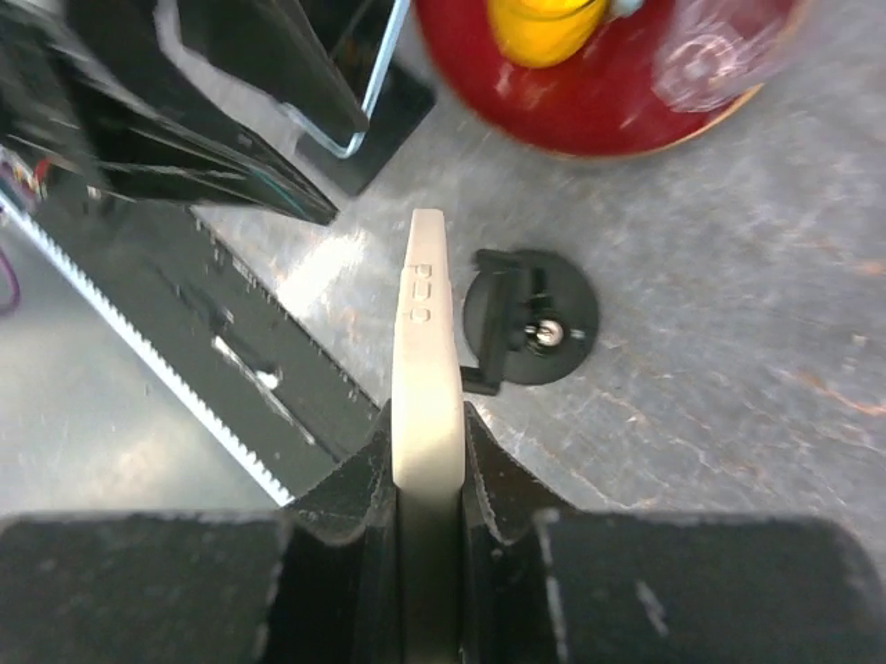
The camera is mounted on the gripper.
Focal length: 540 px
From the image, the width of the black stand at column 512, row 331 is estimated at 11 centimeters.
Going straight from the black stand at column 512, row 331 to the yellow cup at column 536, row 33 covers 24 centimeters.
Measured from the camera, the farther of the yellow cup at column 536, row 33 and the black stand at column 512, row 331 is the yellow cup.
